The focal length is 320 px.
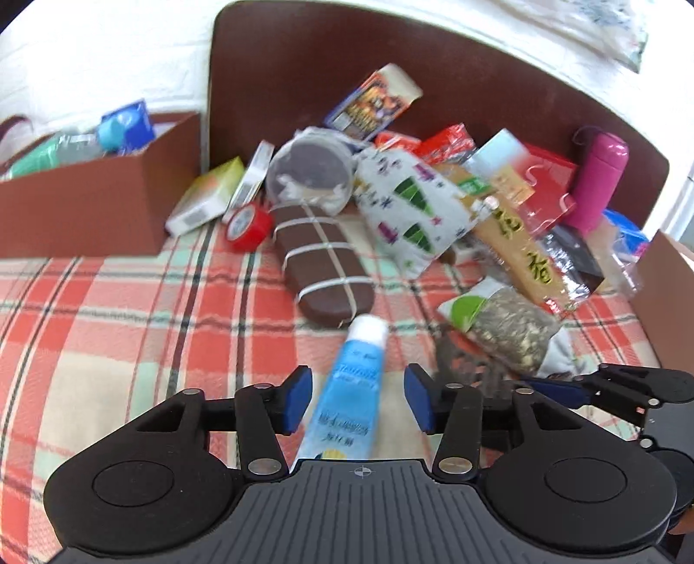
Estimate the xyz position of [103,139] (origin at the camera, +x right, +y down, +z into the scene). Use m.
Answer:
(-0.235, -0.141, 0.201)

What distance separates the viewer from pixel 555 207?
0.316 meters

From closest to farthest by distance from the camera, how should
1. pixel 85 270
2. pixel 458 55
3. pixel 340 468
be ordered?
pixel 340 468 → pixel 85 270 → pixel 458 55

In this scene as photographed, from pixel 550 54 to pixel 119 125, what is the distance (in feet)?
1.835

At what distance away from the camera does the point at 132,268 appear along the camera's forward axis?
0.824ft

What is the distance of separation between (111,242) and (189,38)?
0.264 metres

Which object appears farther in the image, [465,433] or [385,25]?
[385,25]

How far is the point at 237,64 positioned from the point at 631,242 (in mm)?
669

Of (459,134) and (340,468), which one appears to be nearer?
(340,468)

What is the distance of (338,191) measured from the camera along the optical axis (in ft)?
1.124

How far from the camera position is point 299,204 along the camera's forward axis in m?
0.311

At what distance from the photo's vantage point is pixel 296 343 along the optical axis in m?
0.234

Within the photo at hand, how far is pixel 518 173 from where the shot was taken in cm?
34.3

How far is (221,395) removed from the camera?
19.3cm

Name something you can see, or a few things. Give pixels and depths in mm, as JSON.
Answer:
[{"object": "plaid cloth", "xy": [108, 312], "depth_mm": 212}, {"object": "red tape roll", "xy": [249, 223], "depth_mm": 274}, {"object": "pink bottle", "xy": [600, 177], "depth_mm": 369}, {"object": "seed packet", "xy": [499, 321], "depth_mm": 245}, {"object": "brown pouch", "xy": [323, 255], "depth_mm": 257}, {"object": "blue packet", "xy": [129, 121], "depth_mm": 245}]

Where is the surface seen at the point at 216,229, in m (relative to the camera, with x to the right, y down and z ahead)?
(-0.149, -0.066, 0.309)

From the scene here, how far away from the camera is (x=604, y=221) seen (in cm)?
41.6

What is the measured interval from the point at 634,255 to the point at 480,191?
1.313 ft
